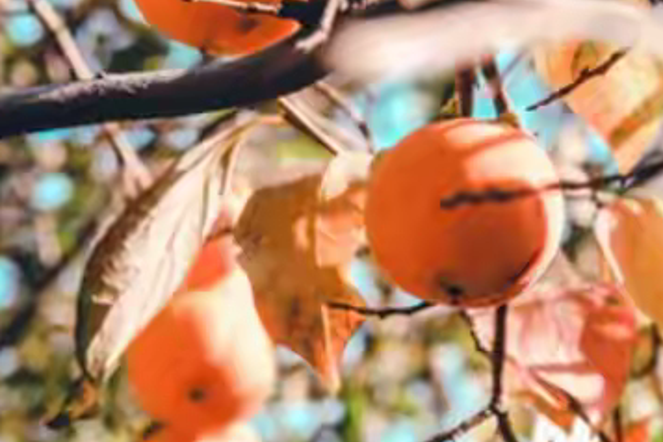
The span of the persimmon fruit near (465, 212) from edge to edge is 6.0 cm.
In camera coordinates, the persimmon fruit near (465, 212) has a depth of 84.4 cm.
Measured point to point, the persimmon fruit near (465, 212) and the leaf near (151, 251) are 14.5 cm apart.
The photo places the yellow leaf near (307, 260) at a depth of 94.5 cm.
